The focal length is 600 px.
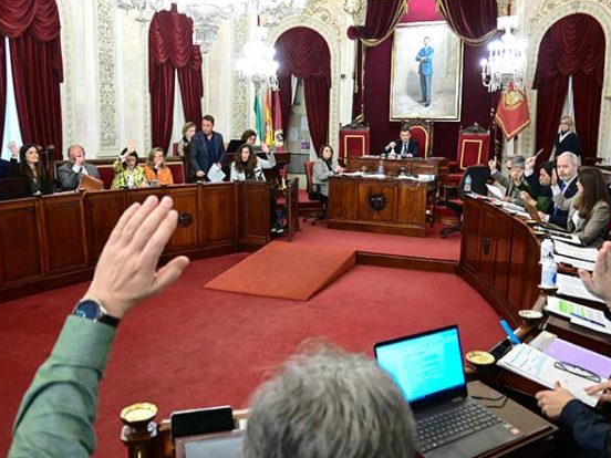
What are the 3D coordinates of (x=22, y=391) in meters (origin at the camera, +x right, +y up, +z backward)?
(-1.77, -1.01, -3.76)

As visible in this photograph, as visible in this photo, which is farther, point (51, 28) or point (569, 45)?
point (569, 45)

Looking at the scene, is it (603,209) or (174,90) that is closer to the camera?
(603,209)

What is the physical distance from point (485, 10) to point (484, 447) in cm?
989

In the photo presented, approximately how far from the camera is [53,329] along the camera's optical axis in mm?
4896

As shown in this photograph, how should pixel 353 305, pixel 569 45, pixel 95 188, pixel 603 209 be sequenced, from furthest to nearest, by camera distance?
pixel 569 45
pixel 95 188
pixel 353 305
pixel 603 209

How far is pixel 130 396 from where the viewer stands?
3722 millimetres

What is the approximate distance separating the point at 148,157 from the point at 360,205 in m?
3.10

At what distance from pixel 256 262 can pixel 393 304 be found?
1.83m

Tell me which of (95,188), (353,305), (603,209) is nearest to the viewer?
(603,209)

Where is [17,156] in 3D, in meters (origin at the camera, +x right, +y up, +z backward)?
(-3.41, 0.86, -7.12)

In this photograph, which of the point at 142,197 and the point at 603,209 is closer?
the point at 603,209

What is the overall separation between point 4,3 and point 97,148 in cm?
229

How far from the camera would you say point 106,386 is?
3856 millimetres

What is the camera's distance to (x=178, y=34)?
32.7 ft

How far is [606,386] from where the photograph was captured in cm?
203

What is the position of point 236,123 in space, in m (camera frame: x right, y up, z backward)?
(-1.32, 2.02, -11.50)

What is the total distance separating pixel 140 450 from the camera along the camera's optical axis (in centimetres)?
197

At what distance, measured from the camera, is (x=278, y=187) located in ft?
28.6

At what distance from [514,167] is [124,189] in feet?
14.6

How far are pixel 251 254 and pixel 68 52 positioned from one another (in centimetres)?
387

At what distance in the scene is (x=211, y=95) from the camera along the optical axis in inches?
441

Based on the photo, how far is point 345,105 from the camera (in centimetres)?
1165
